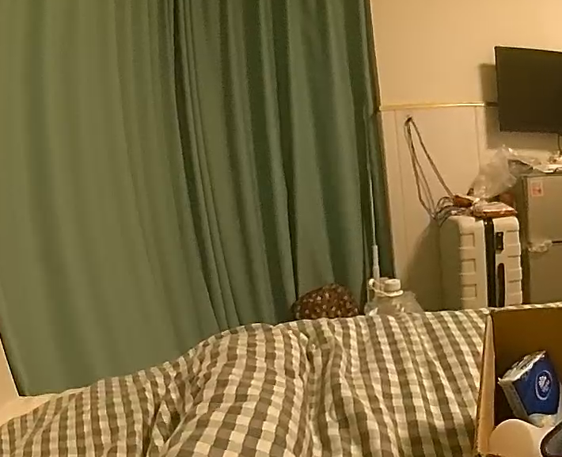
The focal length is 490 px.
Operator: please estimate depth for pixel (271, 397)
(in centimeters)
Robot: Estimated at 35.7 centimeters.
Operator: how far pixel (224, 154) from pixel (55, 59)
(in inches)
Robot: ~50.4 inches
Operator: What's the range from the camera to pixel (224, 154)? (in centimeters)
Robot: Roughly 237.9 centimeters from the viewpoint.
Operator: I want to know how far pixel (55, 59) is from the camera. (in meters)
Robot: Approximately 1.144 meters.
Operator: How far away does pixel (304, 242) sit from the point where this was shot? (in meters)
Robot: Somewhere near 2.458 meters.
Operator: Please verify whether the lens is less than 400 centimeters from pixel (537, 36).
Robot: yep
